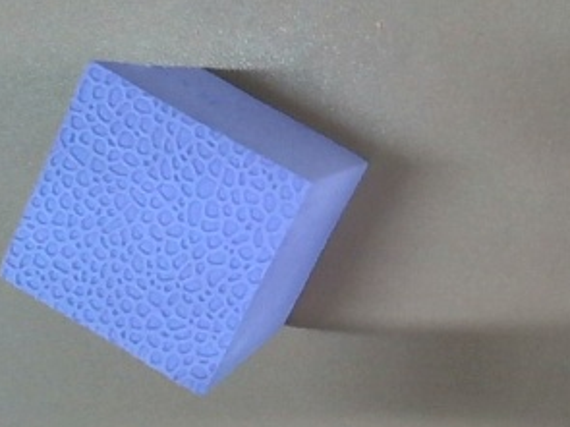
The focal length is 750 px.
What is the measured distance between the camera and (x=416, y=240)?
0.223 meters

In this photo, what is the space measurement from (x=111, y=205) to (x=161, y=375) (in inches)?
3.60

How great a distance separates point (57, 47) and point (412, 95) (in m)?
0.113

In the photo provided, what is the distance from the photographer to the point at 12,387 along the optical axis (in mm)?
276

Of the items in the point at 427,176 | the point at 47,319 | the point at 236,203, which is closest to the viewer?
the point at 236,203

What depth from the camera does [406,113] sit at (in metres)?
0.218

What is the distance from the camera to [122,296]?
0.609 feet

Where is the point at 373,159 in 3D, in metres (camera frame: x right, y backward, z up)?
(0.027, -0.223, 0.016)

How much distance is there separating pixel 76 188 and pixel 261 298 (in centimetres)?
5.0

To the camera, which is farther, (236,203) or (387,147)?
(387,147)

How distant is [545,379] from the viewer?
0.712ft

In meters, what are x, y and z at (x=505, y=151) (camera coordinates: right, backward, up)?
(0.064, -0.210, 0.018)

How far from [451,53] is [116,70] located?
3.59 inches

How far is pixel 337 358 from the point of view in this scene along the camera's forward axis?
23.7 cm

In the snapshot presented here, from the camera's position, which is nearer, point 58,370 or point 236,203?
point 236,203

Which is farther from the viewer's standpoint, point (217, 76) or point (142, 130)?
point (217, 76)

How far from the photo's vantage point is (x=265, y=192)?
171 mm

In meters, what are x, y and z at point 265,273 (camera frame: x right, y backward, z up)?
(-0.004, -0.175, -0.014)

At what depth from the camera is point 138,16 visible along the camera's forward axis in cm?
23.9

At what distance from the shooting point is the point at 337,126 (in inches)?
8.87

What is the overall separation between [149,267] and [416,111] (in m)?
0.088

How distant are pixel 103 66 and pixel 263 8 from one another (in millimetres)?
64

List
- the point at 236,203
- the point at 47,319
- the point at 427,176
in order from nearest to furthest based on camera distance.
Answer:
the point at 236,203 < the point at 427,176 < the point at 47,319
